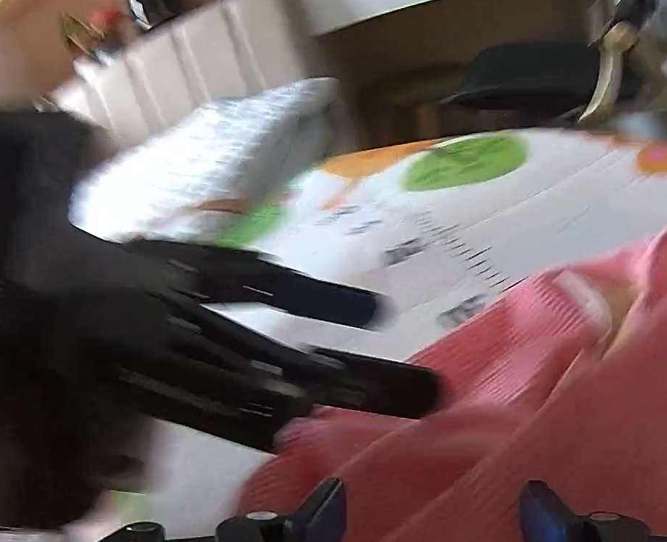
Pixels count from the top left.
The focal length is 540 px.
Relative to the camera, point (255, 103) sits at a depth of 128.7 centimetres.
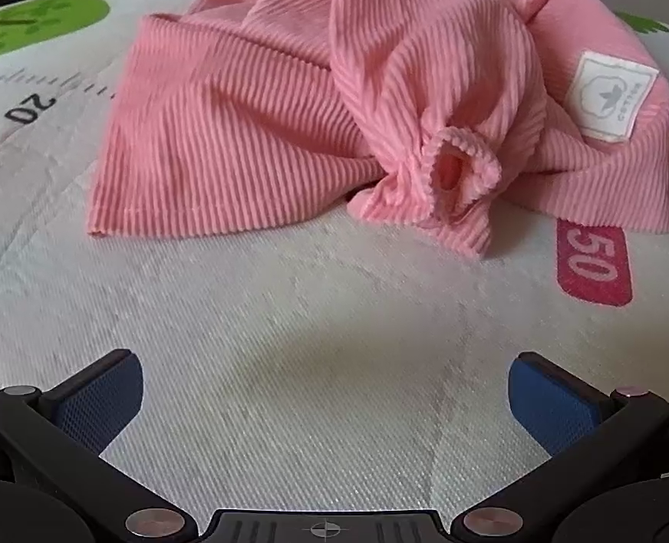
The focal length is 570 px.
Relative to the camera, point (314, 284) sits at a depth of 21.5 centimetres.
